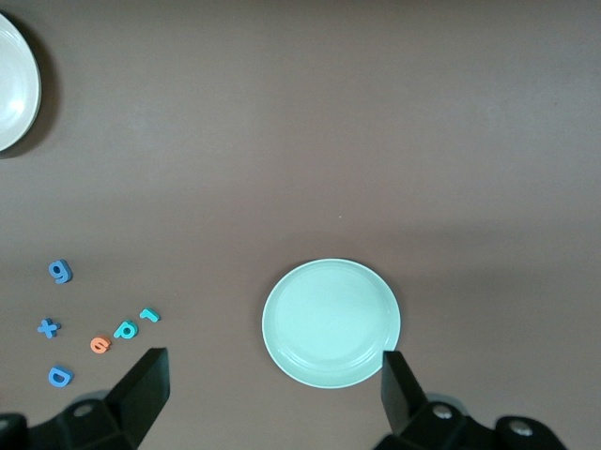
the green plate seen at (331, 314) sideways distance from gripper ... 56 mm to the right
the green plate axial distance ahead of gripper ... 365 mm
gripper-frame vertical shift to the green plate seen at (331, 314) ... 114 mm down
